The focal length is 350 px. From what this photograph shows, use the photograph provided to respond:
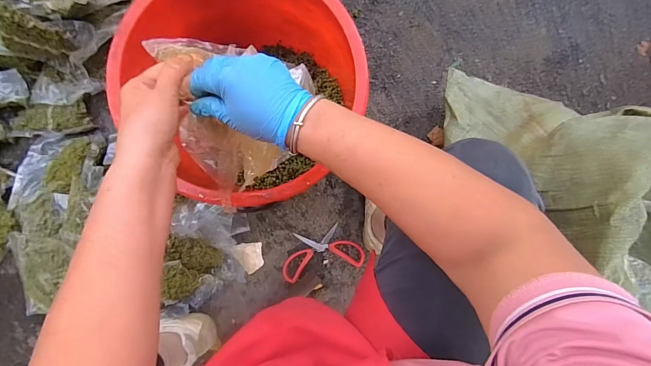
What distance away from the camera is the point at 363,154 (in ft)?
1.002

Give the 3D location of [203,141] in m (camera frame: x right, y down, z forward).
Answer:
(-0.154, -0.053, 0.450)

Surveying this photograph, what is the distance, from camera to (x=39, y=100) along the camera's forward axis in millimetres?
786

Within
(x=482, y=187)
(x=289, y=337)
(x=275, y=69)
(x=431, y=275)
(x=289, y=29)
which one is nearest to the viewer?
(x=482, y=187)

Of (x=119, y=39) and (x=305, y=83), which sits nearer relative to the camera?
(x=305, y=83)

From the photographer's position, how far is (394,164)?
0.299 meters

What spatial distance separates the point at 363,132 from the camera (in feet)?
1.009

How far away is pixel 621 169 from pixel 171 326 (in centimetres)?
79.9

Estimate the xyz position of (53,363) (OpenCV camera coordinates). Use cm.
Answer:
(-19.1, 12.7, 25.7)

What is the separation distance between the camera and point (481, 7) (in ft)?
2.663

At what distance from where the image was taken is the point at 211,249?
0.751m

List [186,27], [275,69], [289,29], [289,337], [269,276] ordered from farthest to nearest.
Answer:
[269,276]
[289,29]
[186,27]
[289,337]
[275,69]

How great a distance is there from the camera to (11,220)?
30.56 inches

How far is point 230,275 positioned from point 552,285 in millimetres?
685

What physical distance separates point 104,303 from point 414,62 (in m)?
0.759

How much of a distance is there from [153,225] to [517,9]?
35.93 inches

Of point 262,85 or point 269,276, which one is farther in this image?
point 269,276

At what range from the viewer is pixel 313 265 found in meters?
0.799

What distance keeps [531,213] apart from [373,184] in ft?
0.424

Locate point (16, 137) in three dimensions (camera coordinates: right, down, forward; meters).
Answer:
(-0.687, -0.101, 0.811)

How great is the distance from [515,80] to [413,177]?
26.97 inches

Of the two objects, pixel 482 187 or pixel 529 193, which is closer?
pixel 482 187

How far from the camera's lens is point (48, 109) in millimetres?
784
